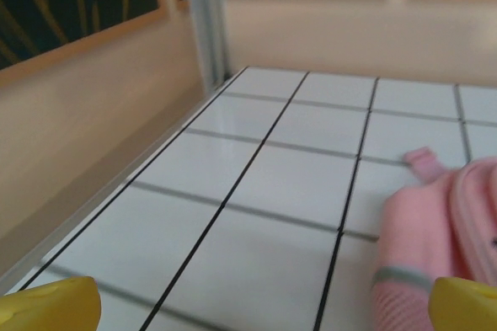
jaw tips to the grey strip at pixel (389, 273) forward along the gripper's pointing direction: 6.4 cm
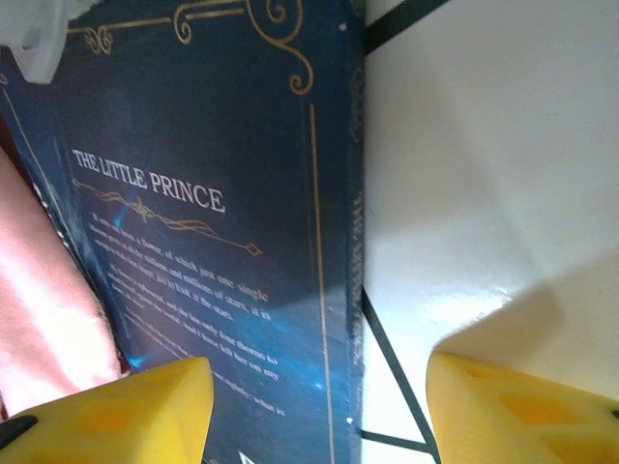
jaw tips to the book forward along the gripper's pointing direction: 2.5 cm
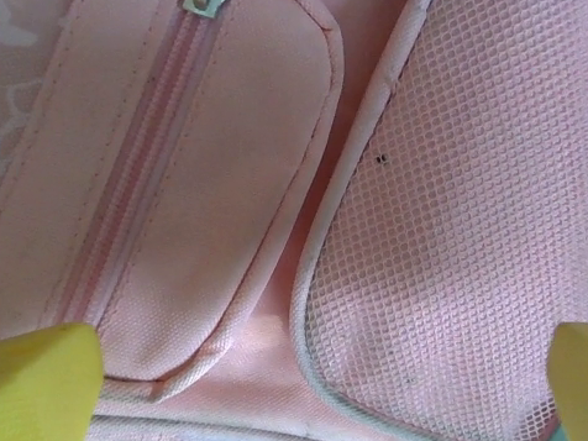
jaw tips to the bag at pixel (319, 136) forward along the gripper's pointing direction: 4.3 cm
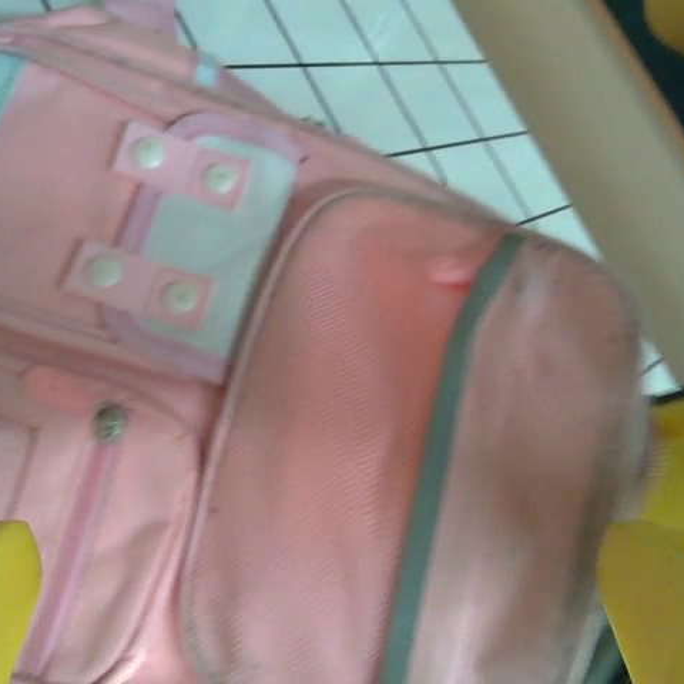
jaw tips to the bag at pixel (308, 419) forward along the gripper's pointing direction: 11.6 cm
